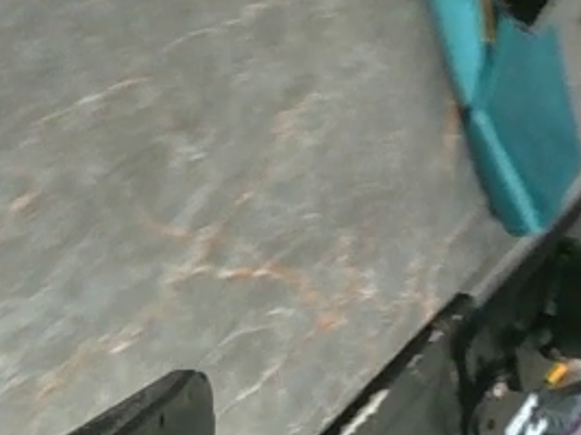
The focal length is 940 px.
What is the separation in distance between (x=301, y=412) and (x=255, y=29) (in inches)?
5.59

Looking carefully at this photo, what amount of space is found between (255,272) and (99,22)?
0.331 feet

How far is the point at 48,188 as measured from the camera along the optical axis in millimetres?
265

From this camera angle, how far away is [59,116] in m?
0.27

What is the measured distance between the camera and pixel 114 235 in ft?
0.93

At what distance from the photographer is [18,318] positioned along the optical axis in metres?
0.26

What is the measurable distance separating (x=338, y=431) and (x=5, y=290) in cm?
16.7

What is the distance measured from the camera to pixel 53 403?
0.895 feet

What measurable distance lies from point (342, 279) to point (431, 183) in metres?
0.07

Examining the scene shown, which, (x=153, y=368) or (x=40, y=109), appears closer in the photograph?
(x=40, y=109)

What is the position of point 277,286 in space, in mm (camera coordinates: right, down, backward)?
(-3, 25, -340)

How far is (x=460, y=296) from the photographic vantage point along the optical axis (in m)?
0.44

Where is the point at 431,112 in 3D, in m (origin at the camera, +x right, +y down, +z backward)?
(0.062, -0.045, -0.406)

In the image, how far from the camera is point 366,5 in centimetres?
36.1

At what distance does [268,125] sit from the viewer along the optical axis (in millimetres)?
327

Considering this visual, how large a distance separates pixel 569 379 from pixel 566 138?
0.493ft

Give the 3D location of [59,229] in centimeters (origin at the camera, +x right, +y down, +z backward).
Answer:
(-6.0, 0.4, -26.9)

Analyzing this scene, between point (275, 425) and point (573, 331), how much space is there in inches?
8.05

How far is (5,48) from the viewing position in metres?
0.25
